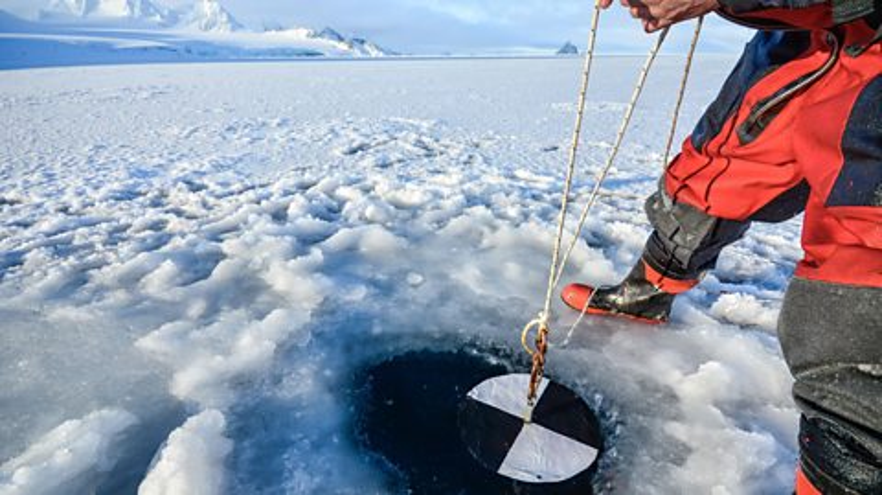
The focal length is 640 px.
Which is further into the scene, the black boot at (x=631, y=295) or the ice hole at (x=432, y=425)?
The black boot.
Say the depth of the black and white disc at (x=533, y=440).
3.9 feet.
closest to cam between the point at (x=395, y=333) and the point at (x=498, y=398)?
The point at (x=498, y=398).
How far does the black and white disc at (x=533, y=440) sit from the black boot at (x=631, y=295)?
1.6 feet.
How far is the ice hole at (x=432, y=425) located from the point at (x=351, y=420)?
0.5 feet.
